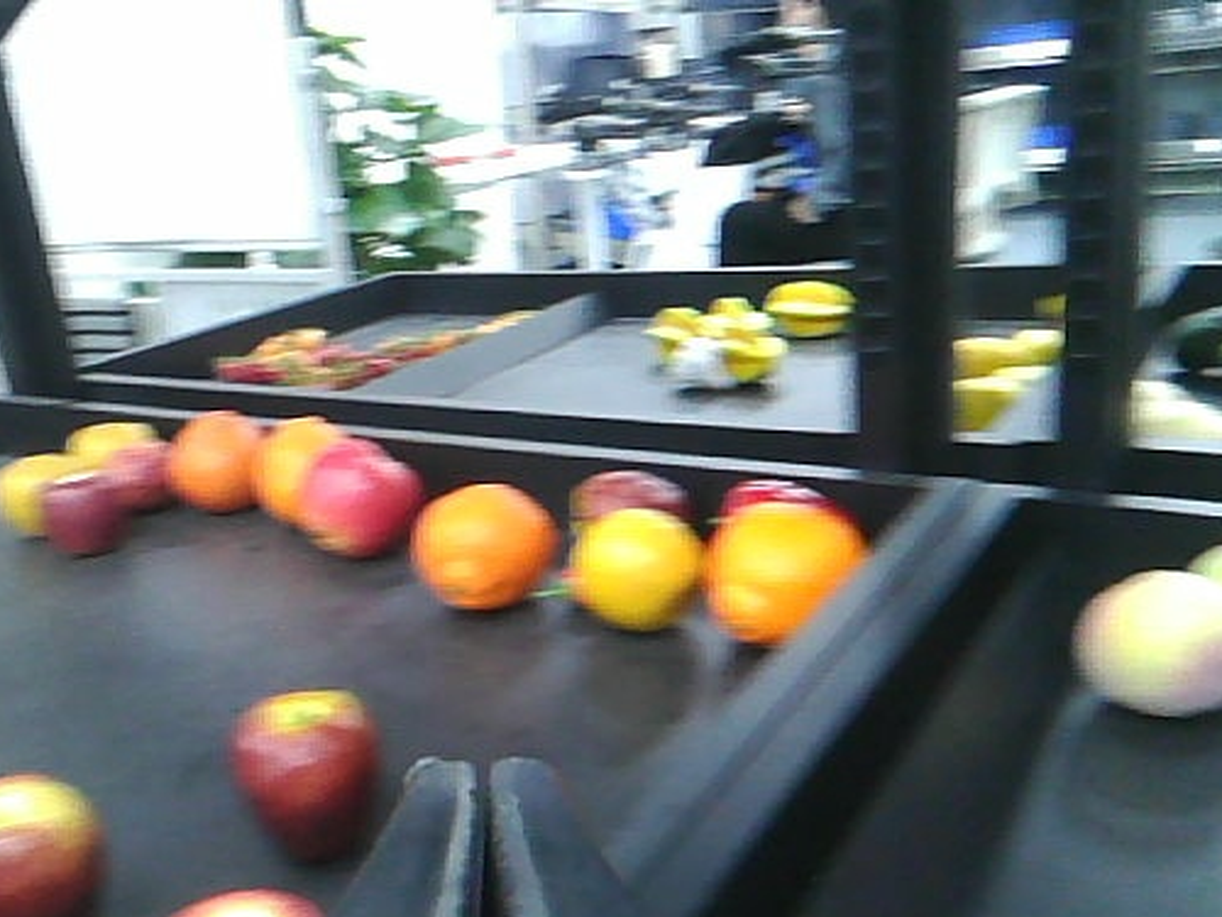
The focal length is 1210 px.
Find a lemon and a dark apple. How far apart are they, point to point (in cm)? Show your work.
Lemon: pixel (634, 556), depth ≈ 77.1 cm
Dark apple: pixel (301, 747), depth ≈ 56.7 cm
Gap across the image ≈ 20.3 cm
Depth gap = 77.1 - 56.7 = 20.4 cm
Distance = √(gap across the image² + depth gap²) = √(20.3² + 20.4²) = 28.8 cm
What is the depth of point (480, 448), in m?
1.035
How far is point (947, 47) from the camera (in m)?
0.782
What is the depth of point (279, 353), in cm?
175.4
